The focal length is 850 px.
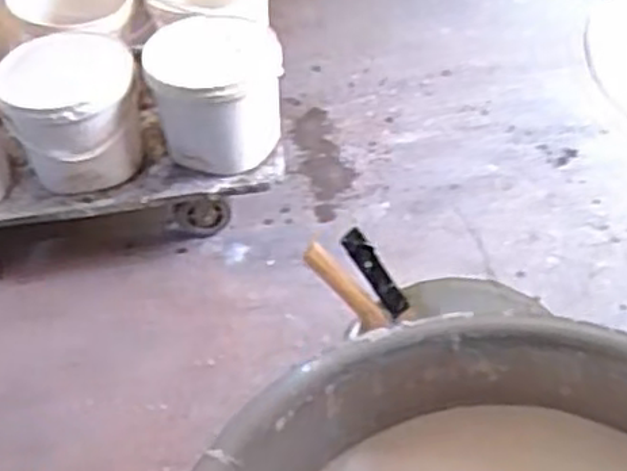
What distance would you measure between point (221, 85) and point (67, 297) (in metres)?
0.62

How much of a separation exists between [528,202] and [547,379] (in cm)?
127.0

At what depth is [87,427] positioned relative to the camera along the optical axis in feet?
5.23

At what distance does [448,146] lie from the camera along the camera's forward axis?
2.09 meters

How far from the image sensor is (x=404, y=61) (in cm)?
230.7

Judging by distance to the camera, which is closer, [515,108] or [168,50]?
[168,50]

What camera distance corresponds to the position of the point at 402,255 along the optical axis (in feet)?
6.32

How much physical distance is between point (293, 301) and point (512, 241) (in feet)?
1.66

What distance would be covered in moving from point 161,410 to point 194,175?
1.625 feet

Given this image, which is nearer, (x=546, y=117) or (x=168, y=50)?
(x=168, y=50)

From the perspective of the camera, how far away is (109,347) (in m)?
1.75

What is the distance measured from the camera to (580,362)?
0.70m

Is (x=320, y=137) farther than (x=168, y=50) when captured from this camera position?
Yes

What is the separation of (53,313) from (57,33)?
0.60 metres

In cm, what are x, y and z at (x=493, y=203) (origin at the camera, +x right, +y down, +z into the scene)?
(41.6, -7.4, 195.1)

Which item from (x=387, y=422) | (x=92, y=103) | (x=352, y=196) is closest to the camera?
(x=387, y=422)

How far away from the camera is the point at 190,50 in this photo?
1708mm

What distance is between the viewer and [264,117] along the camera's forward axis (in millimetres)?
1720

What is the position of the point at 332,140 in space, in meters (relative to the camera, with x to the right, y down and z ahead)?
(0.049, -0.244, 2.161)

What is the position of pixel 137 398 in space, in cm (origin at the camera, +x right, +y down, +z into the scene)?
(-33.7, 31.2, 164.2)

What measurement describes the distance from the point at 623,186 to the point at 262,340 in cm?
90.6

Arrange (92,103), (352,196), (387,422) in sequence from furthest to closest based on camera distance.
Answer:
(352,196)
(92,103)
(387,422)

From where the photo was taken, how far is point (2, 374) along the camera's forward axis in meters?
1.70
